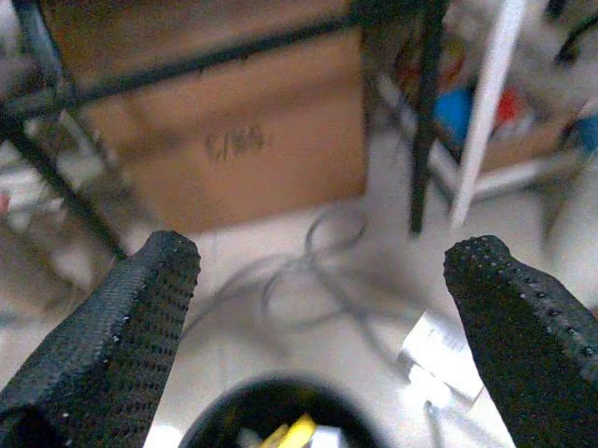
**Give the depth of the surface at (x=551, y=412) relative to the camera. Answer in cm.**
6.2 cm or so.

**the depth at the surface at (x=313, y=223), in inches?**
34.0 in from the camera.

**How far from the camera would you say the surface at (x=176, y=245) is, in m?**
Somewhere near 0.087 m.

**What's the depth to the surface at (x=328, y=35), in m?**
I'd say 0.480 m.

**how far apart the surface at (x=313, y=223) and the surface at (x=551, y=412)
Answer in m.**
Best guess: 0.802 m.

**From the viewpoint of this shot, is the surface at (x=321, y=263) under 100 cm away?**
yes

